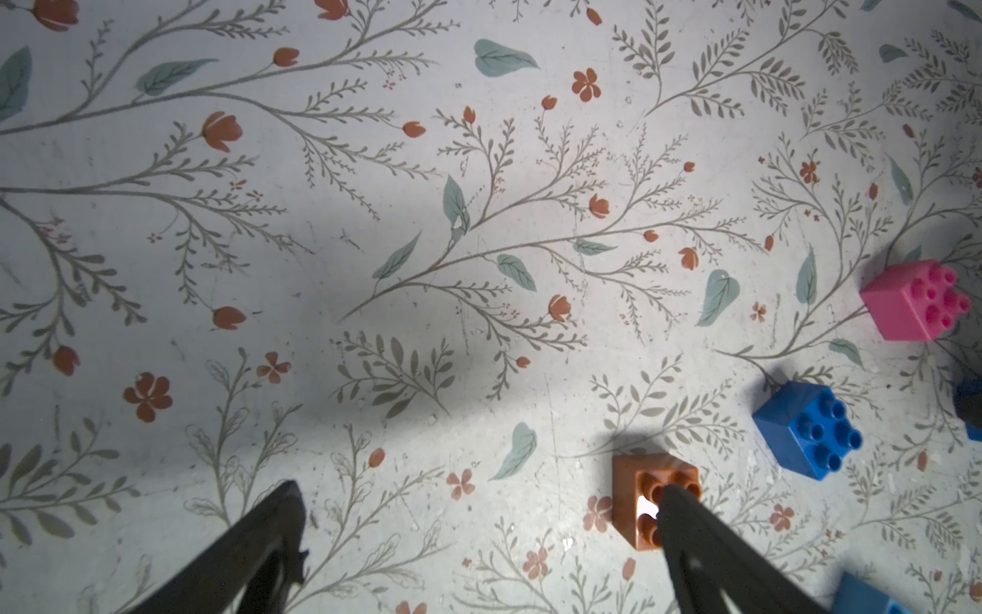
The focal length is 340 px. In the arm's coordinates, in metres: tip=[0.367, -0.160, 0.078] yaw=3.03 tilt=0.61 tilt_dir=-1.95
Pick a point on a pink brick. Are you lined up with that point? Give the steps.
Pink brick: at (891, 297)
Spot straight below the gripper: (466, 443)
Error right in the picture ≈ 0.231 m
Error up in the picture ≈ 0.065 m
Picture right, in the arm's axes = (cos(yaw), sin(yaw)) = (cos(3.03), sin(3.03)) = (-0.994, 0.111)
Picture up, in the arm's axes = (-sin(yaw), cos(yaw)) = (-0.111, -0.994)
Move = error right × picture right + error up × picture up = 0.231 × (-0.994, 0.111) + 0.065 × (-0.111, -0.994) = (-0.237, -0.039) m
Goal = tip + move = (0.367, -0.160) + (-0.237, -0.039) = (0.130, -0.199) m
Length of the move = √((-0.237)² + (-0.039)²) = 0.240 m
Lined up (within 0.02 m)? 0.240 ≥ 0.02, so no
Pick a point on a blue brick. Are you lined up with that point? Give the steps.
Blue brick: at (809, 433)
Spot straight below the gripper: (466, 443)
Error right in the picture ≈ 0.159 m
Error up in the picture ≈ 0.003 m
Picture right, in the arm's axes = (cos(yaw), sin(yaw)) = (cos(3.03), sin(3.03)) = (-0.994, 0.111)
Picture up, in the arm's axes = (-sin(yaw), cos(yaw)) = (-0.111, -0.994)
Move = error right × picture right + error up × picture up = 0.159 × (-0.994, 0.111) + 0.003 × (-0.111, -0.994) = (-0.158, 0.015) m
Goal = tip + move = (0.367, -0.160) + (-0.158, 0.015) = (0.209, -0.145) m
Length of the move = √((-0.158)² + 0.015²) = 0.159 m
Lined up (within 0.02 m)? 0.159 ≥ 0.02, so no
